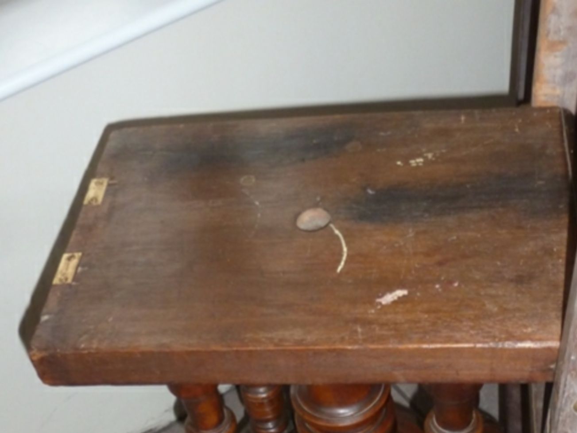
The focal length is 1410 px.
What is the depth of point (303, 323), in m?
1.185
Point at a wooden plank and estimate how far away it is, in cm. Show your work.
Location: (328, 289)
Edge pixels: (48, 281), (566, 225)
Apparent size = √((566 − 48)² + (281 − 225)²) = 521 px
True size ≈ 45.3 cm
Distance = focal length × true size / apparent size = 1410 × 45.3 / 521 = 122.6 cm
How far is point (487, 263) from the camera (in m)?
1.200
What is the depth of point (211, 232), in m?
1.262
